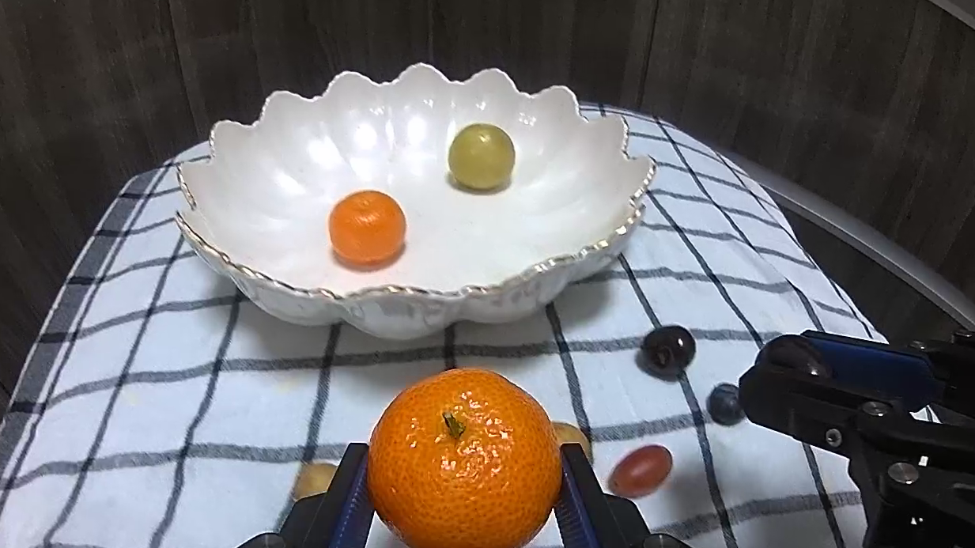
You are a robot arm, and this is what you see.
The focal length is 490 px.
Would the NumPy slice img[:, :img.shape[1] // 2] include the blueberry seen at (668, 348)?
No

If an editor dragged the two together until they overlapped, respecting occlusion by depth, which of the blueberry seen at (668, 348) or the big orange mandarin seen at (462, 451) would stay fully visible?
The big orange mandarin

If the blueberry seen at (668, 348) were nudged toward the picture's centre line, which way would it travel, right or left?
Left

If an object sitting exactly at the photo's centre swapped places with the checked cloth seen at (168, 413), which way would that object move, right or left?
Left

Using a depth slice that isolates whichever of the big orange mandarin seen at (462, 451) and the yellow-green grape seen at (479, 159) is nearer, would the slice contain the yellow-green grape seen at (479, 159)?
No

